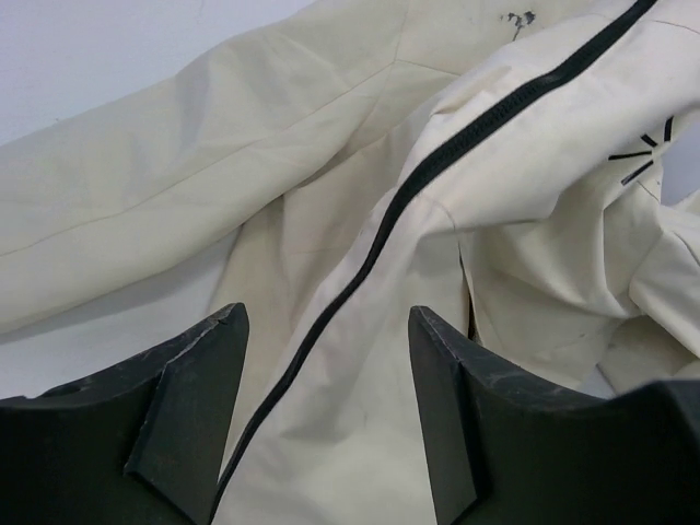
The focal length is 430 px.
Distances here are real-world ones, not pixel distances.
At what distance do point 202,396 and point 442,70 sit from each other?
33.1 cm

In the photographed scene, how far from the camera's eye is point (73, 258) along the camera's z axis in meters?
0.281

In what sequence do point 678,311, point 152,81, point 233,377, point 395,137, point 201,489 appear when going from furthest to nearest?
point 152,81 → point 395,137 → point 678,311 → point 233,377 → point 201,489

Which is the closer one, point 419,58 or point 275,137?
point 275,137

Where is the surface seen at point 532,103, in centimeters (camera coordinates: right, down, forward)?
(8.8, -7.6, 19.8)

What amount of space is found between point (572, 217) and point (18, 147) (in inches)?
16.48

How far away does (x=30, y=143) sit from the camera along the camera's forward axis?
33.5 cm

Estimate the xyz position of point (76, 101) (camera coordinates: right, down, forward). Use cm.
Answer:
(-23.9, -14.9, 38.1)

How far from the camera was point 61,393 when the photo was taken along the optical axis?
76mm

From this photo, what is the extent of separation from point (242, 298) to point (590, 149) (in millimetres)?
253

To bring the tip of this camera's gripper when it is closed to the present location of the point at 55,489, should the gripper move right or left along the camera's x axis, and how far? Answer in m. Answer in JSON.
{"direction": "left", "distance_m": 0.034}

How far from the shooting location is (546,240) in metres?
0.272

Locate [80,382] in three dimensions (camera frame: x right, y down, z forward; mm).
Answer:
(-51, 23, 83)

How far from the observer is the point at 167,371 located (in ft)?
0.289

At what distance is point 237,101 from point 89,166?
0.383 ft

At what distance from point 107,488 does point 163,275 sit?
0.294 metres

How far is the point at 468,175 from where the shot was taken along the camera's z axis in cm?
18.8

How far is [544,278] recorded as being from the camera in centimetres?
27.5

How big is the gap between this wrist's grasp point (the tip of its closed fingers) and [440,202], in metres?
0.074

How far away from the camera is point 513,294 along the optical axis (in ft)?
1.000

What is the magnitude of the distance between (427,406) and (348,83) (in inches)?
10.65

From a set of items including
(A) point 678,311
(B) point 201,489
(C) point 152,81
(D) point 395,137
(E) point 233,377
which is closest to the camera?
(B) point 201,489

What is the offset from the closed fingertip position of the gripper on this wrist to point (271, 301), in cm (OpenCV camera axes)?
(-4.9, 1.0, 18.7)

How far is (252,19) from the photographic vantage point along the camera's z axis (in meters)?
0.448

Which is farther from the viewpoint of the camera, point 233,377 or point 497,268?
point 497,268

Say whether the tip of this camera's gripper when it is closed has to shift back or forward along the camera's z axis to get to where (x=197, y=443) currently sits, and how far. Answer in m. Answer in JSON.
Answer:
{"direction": "back", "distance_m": 0.046}

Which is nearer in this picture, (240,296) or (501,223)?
(501,223)
